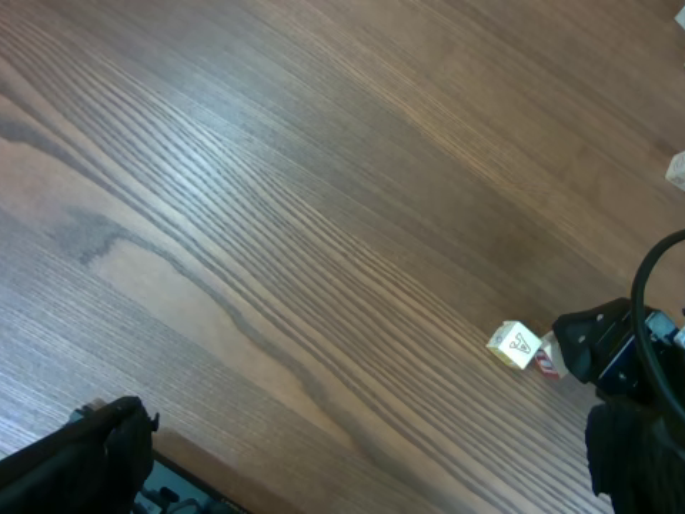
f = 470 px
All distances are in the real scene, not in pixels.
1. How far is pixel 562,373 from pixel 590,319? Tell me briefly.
Straight line: 3.7 inches.
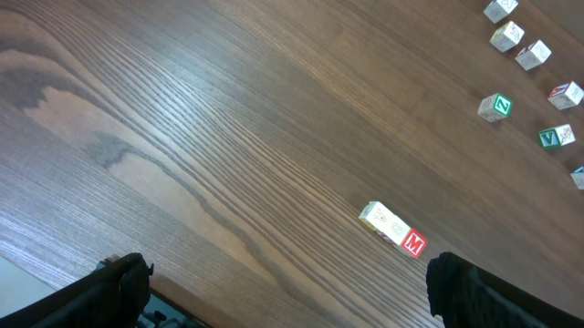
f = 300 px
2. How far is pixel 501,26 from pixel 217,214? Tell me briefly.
Straight line: 22.3 inches.
